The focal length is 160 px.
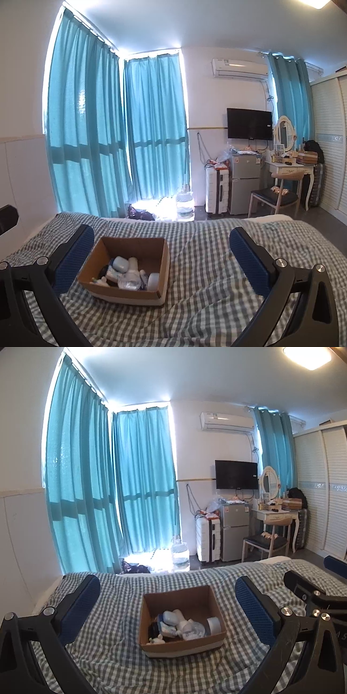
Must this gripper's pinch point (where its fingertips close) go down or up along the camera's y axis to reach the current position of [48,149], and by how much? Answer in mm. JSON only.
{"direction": "up", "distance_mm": 213}

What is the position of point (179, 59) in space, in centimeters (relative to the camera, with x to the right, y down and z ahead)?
(13.0, -181.1, 214.6)

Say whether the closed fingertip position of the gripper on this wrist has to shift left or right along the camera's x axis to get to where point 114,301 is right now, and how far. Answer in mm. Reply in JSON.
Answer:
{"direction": "left", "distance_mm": 142}

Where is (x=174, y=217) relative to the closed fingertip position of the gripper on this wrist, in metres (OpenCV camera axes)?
(0.025, 0.488, 1.827)

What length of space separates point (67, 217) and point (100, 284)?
57.2cm

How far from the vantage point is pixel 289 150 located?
6.743ft

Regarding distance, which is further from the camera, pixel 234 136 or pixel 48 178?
pixel 234 136

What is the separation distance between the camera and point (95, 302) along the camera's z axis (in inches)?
12.77

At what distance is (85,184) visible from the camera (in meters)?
1.359

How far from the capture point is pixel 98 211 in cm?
156.0

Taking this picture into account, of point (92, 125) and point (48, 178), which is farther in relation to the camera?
point (92, 125)

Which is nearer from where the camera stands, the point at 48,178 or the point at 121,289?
the point at 121,289

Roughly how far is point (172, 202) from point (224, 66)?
205.9 cm

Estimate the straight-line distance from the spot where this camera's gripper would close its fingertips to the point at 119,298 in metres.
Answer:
0.350

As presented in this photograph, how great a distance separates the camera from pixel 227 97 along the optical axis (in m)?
2.134

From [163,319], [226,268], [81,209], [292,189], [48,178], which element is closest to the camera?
[163,319]

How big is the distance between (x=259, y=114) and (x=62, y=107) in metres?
2.399

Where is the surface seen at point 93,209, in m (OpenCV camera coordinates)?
(-0.784, 0.357, 1.472)

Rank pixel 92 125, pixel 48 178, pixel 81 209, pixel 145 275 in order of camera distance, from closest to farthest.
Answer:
pixel 145 275, pixel 48 178, pixel 81 209, pixel 92 125

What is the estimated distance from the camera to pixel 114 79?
189.6cm

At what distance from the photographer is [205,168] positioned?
2.253 meters

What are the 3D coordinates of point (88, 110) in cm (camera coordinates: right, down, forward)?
(-82.8, -63.8, 139.8)

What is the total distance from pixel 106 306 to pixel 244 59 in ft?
10.018

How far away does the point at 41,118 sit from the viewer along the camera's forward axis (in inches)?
30.05

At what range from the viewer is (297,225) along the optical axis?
0.572 metres

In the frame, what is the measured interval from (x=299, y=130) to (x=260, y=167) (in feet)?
3.687

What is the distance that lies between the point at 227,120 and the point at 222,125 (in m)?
0.119
